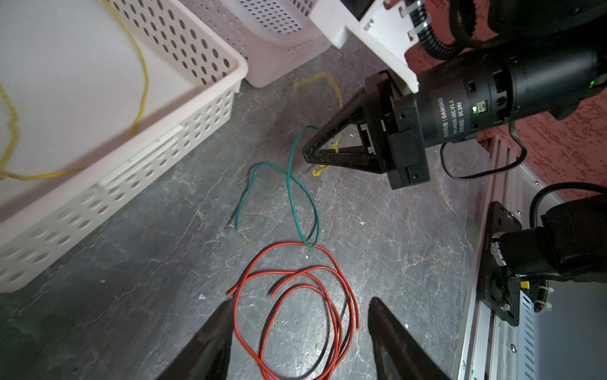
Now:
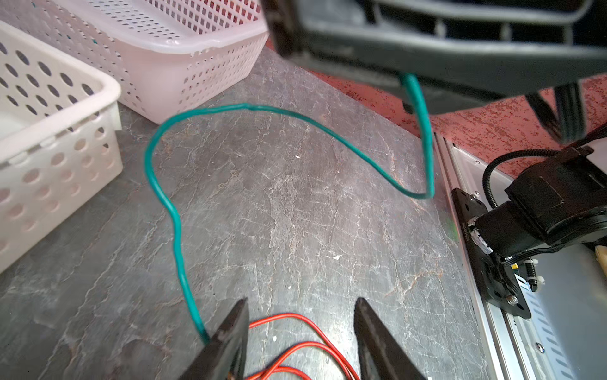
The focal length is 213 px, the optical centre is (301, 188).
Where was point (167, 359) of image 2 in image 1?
[245, 243]
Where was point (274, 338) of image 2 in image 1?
[306, 257]
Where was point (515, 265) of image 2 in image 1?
[526, 285]
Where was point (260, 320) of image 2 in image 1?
[299, 243]
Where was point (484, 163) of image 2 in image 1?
[543, 186]
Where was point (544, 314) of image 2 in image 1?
[534, 331]
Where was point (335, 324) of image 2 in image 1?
[348, 265]
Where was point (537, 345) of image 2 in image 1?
[511, 345]
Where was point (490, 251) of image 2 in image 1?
[504, 264]
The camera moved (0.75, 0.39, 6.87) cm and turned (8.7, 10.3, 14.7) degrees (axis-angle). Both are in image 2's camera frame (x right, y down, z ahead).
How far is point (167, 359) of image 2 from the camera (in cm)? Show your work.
Match in image 1: (245, 243)
Lens distortion: small, but non-square pixels can throw off triangulation
Depth ≈ 13.7 cm
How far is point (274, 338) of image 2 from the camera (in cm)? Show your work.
Match in image 1: (306, 257)
Lens distortion: small, but non-square pixels can throw off triangulation
Depth ≈ 16.6 cm
